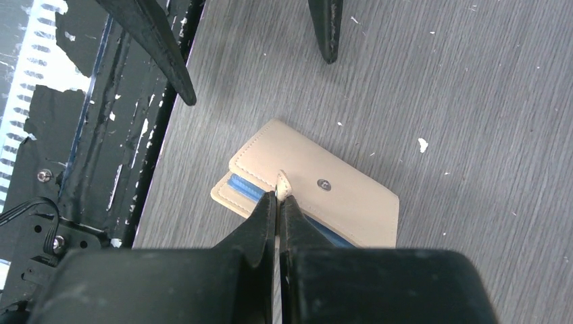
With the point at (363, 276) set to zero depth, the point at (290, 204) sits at 3.6 in.
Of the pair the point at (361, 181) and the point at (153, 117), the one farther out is the point at (153, 117).
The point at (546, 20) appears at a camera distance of 8.1 in.
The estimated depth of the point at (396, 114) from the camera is 8.5 in.
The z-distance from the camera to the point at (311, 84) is 8.7 in.
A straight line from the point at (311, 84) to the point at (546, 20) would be 6.8 in long.
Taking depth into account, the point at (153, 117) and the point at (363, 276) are 9.2 in apart.
